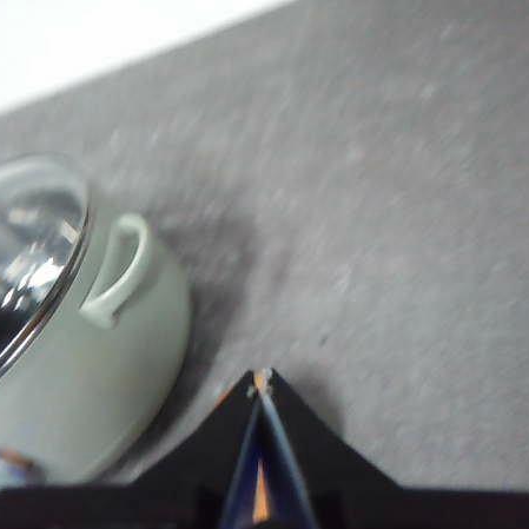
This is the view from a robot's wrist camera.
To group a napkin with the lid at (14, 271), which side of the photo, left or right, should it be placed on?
Left

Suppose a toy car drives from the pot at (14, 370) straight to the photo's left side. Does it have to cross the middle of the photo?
No

